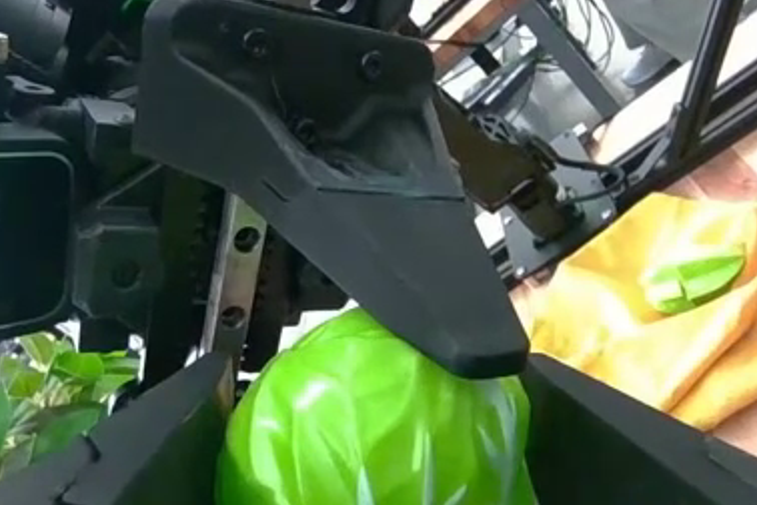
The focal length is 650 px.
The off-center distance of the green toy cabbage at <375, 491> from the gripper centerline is 0.004m left.
